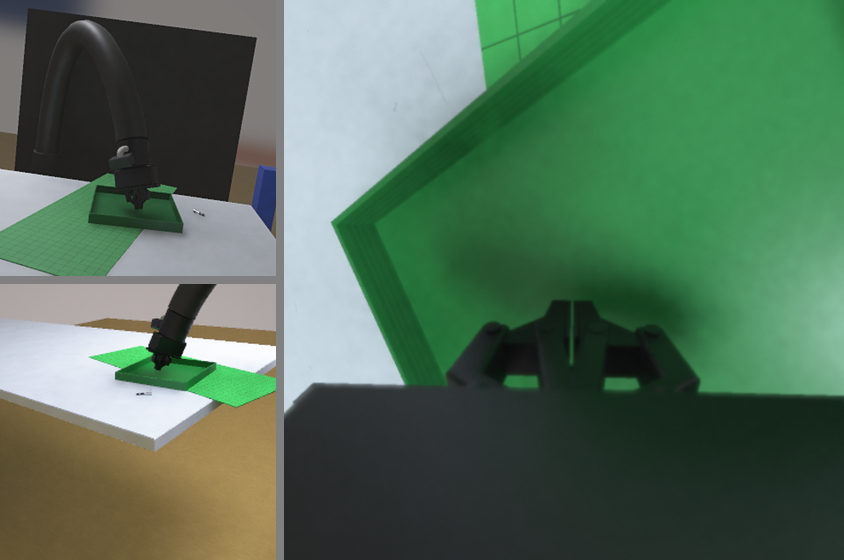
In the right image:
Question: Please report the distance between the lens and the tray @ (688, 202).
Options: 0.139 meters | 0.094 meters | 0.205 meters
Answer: 0.094 meters

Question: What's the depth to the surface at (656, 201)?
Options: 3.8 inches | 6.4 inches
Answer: 3.8 inches

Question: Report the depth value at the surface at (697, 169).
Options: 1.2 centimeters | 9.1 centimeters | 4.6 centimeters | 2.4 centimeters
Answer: 9.1 centimeters

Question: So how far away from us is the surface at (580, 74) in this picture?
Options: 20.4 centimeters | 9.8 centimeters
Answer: 9.8 centimeters

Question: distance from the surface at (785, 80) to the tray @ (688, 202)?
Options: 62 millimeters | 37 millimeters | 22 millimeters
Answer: 37 millimeters

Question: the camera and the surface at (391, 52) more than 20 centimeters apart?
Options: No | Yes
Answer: No

